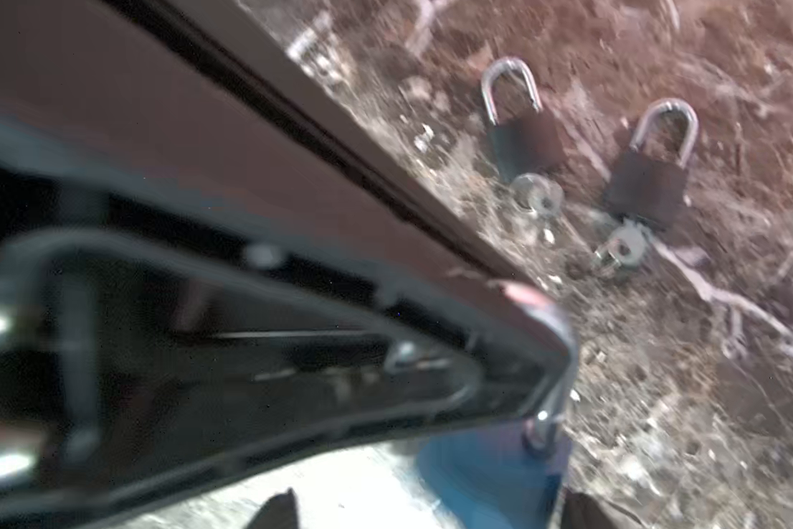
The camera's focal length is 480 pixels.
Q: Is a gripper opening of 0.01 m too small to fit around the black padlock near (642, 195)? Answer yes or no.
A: Yes
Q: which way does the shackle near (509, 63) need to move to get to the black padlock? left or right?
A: Right
